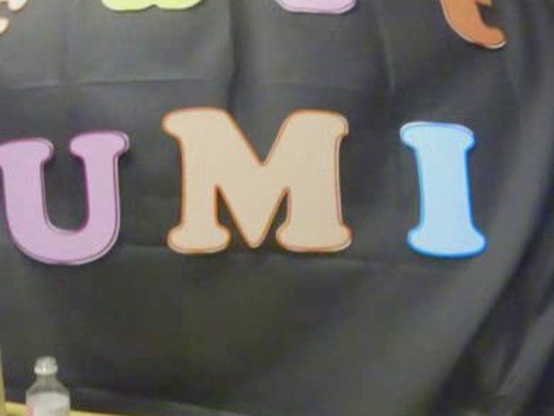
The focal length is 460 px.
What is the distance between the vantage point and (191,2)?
3.239 ft

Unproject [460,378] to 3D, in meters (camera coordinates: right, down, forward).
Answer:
(0.411, 0.363, 0.860)

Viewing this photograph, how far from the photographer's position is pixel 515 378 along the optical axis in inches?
33.57

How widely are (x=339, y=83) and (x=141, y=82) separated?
1.367 ft

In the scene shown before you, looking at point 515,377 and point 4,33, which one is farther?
point 4,33

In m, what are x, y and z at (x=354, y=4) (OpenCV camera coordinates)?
(0.231, -0.570, 1.015)

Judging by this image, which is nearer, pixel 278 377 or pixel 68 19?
pixel 278 377

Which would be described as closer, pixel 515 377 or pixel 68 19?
pixel 515 377

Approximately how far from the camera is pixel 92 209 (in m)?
0.897

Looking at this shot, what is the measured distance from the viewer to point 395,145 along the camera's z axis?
3.146 ft

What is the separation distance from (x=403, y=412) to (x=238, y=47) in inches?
36.71

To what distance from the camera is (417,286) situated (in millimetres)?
901

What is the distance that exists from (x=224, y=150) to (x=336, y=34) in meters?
0.425

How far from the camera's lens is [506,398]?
84.3 cm

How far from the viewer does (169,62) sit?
95.3 cm

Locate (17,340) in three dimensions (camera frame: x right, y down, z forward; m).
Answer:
(-0.557, 0.319, 0.844)

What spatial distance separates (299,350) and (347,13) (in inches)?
34.47

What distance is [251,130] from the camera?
944 millimetres

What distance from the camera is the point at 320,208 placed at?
3.030 ft

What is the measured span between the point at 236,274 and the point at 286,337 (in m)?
0.175

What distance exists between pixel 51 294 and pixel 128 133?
0.430 metres
